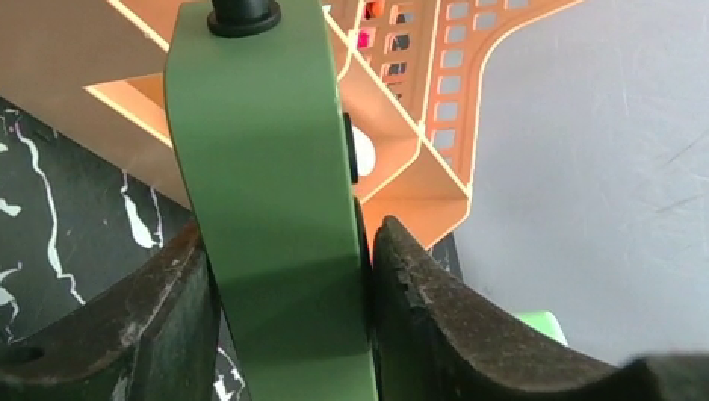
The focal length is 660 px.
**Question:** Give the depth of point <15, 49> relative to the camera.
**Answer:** The camera is 7.4 inches from point <15, 49>.

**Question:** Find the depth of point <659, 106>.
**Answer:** About 21.7 inches from the camera.

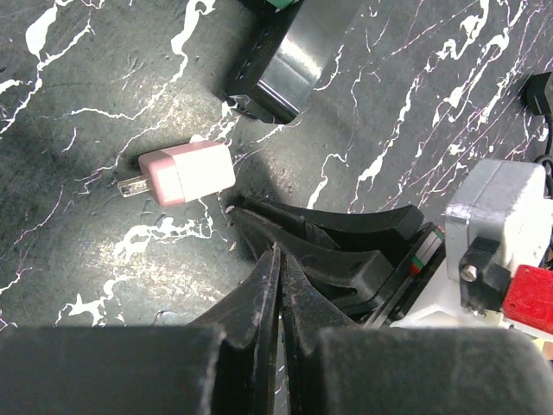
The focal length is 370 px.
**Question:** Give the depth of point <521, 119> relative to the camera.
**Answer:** The camera is 15.2 inches from point <521, 119>.

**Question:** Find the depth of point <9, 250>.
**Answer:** About 8.3 inches from the camera.

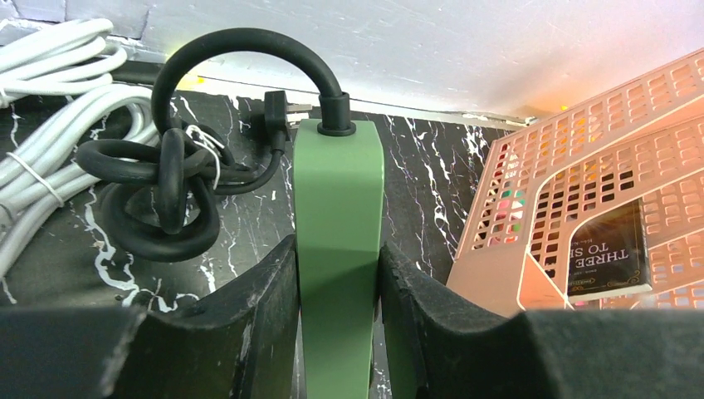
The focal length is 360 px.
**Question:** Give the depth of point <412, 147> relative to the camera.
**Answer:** The camera is 17.4 inches from point <412, 147>.

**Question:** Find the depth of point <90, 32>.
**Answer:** About 8.6 inches from the camera.

